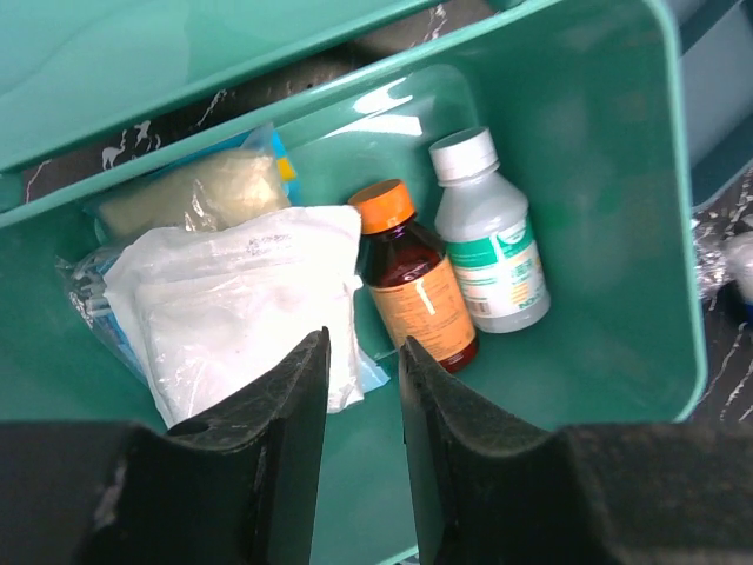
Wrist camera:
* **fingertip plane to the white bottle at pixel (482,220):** 8 cm
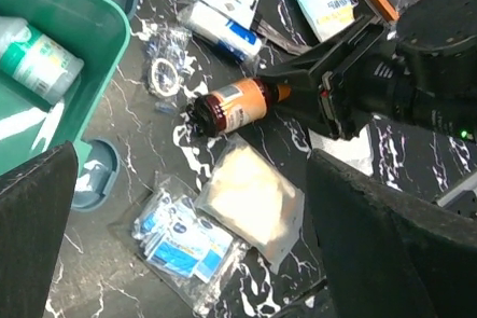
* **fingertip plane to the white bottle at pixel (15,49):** 16 cm
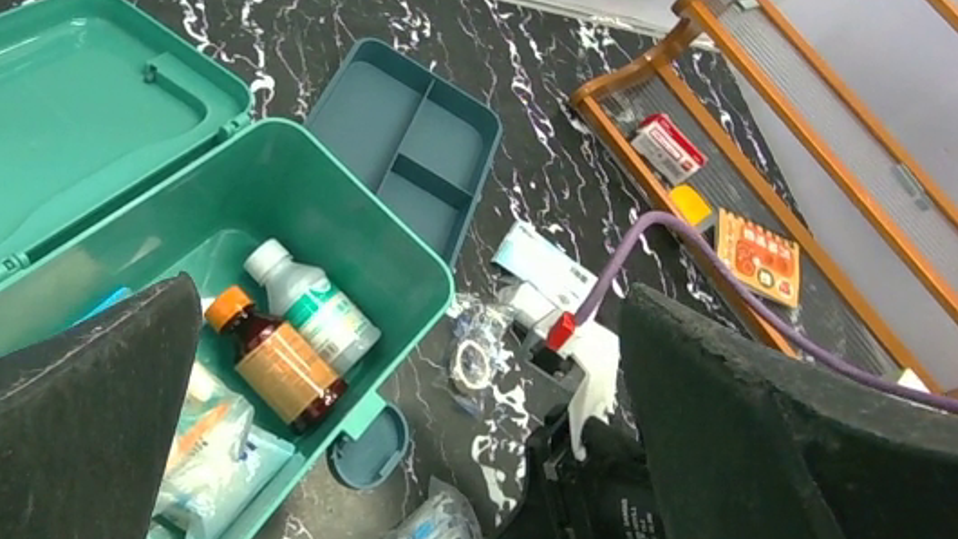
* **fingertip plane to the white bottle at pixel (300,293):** 17 cm
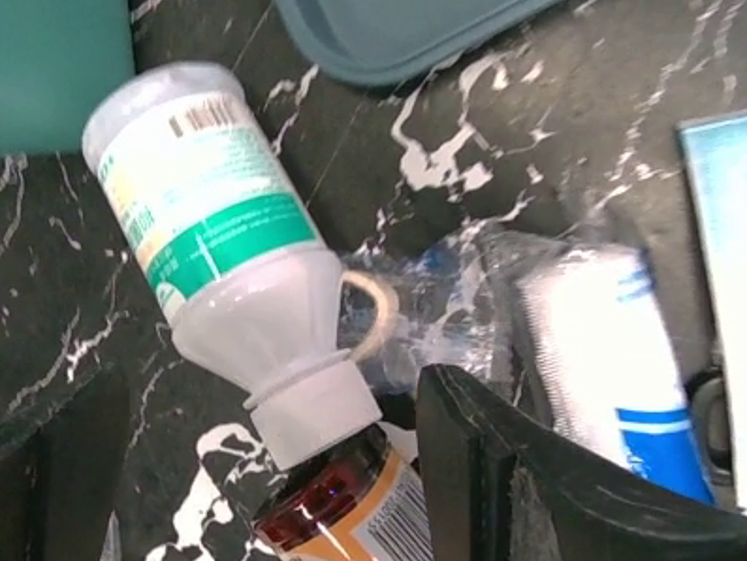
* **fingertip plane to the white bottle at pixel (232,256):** 3 cm
